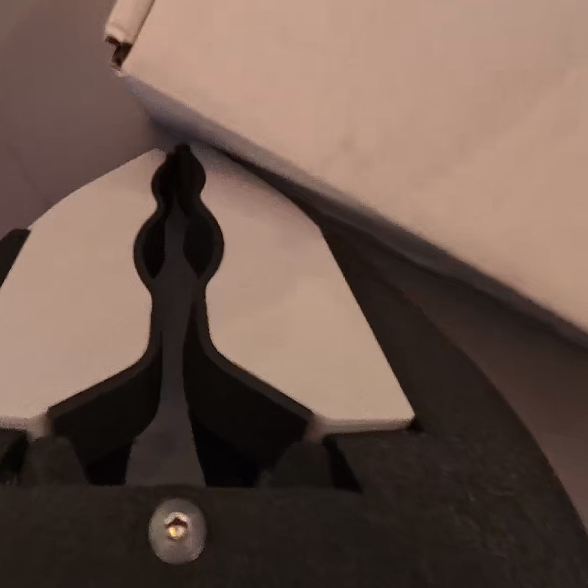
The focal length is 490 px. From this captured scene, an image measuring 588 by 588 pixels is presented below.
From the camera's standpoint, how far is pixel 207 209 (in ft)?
0.32

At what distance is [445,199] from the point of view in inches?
3.47

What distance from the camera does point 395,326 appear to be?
8.5 centimetres

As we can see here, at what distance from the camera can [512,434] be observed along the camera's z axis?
76 mm

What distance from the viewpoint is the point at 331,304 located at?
8.6 cm

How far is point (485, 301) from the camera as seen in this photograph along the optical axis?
0.502 feet

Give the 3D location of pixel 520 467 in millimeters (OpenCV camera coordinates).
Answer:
(25, 19, 73)

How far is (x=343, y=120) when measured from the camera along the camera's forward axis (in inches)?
3.28

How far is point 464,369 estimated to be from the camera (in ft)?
0.27

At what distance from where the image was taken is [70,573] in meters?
0.05
